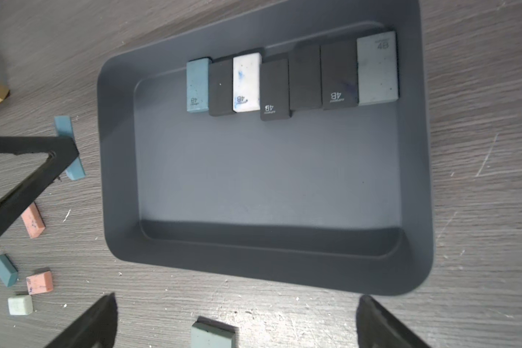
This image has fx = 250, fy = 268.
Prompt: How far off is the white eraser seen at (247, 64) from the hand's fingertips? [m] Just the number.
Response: 0.180

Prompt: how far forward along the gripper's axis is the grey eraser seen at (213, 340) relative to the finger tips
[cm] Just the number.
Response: 7.9

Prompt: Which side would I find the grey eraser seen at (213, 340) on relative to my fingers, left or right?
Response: left

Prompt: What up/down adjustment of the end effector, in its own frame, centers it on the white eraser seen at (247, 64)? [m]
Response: 0.065 up

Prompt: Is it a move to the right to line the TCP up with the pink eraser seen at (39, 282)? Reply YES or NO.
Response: NO

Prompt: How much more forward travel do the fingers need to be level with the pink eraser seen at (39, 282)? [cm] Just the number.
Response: 17.9

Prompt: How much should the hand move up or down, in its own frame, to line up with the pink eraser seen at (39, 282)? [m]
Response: 0.206 down

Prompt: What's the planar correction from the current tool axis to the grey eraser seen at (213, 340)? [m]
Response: 0.028 left, 0.158 down

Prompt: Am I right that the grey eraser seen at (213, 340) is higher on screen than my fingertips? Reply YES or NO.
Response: NO

